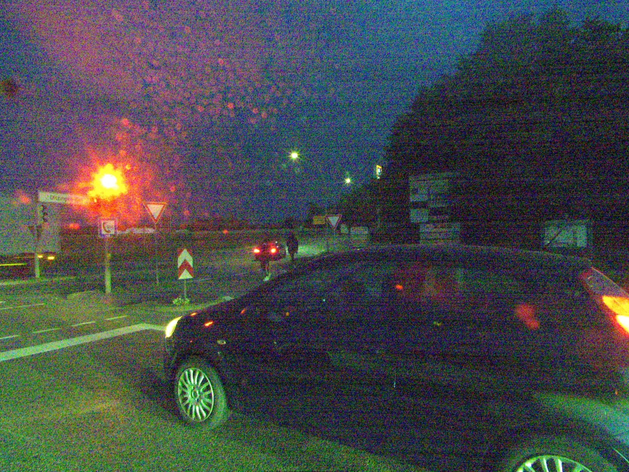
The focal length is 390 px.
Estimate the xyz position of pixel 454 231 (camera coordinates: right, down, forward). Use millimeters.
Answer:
(8803, -277, 24590)

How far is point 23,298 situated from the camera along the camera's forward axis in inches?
433

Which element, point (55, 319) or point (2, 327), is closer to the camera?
point (2, 327)

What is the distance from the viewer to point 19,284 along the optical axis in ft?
48.6

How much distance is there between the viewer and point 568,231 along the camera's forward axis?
19392 millimetres

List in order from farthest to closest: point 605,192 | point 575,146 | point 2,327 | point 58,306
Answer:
point 575,146, point 605,192, point 58,306, point 2,327

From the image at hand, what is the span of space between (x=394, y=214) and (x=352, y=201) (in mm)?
28521

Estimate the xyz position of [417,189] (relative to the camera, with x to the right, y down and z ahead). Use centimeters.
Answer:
(676, -293, 2563)

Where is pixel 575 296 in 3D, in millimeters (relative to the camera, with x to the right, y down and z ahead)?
(1313, 294, 1985)

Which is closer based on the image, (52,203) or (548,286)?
(548,286)

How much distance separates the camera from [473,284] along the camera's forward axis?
2.25 metres

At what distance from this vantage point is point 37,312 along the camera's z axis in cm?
867

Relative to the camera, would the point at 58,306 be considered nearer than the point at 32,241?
Yes

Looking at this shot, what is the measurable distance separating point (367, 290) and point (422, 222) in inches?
931

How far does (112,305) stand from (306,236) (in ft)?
200

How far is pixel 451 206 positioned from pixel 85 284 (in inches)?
810

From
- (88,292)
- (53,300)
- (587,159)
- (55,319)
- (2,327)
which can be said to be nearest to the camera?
(2,327)

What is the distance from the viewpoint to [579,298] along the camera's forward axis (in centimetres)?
197

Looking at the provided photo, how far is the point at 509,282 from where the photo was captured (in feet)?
7.24

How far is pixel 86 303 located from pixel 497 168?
21.3 meters

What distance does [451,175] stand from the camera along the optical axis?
24634 millimetres

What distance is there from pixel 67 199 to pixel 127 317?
42.1 ft

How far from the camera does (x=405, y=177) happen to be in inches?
1106
